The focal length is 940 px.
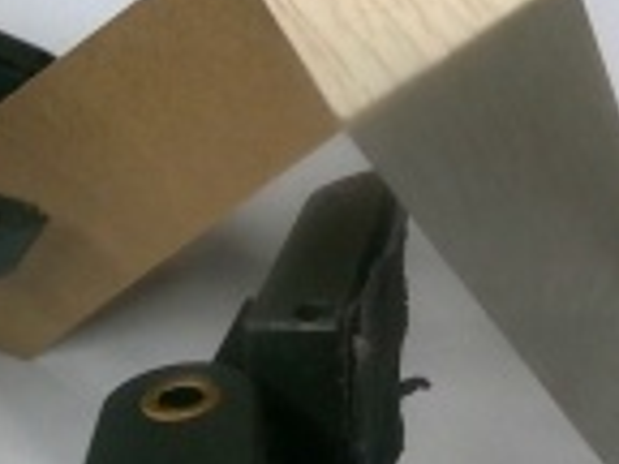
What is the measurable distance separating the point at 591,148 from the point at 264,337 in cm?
2.9

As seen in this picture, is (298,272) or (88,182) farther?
(88,182)

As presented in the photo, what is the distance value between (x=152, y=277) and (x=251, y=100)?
11.8 cm

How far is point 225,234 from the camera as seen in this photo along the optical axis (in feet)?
1.023

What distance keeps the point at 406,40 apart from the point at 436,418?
202 mm

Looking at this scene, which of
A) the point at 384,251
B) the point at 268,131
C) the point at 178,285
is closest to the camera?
the point at 384,251

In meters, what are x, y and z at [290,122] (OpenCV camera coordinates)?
(-0.003, -0.023, 0.198)

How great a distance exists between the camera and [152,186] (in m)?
0.222

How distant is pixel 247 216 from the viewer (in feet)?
1.033

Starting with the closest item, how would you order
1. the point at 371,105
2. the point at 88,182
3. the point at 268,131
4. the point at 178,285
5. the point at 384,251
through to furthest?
the point at 371,105
the point at 384,251
the point at 268,131
the point at 88,182
the point at 178,285

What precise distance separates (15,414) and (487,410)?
0.132 m

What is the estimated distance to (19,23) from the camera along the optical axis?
40.4cm

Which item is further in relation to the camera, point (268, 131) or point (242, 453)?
point (268, 131)

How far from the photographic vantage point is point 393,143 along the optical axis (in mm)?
67

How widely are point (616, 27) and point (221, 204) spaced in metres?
0.207

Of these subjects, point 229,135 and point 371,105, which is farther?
point 229,135

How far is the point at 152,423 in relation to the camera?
0.069 m

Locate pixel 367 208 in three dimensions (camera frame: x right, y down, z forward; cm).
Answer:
(0.6, -0.2, 9.2)

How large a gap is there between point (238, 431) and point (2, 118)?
18.1 cm

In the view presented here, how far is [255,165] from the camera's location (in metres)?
0.206

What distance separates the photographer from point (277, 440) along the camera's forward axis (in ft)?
0.240

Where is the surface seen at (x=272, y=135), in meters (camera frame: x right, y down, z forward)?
(-0.007, -0.021, 0.201)

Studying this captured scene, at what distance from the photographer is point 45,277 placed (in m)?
0.259
